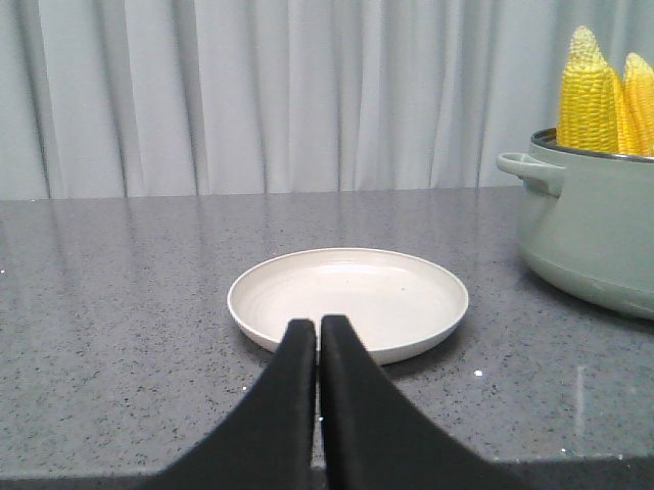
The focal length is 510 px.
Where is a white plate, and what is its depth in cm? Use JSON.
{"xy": [403, 301], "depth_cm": 44.0}
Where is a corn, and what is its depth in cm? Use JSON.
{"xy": [594, 112], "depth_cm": 42.3}
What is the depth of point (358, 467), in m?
0.06
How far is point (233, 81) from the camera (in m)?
0.82
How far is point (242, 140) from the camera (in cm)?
85.7
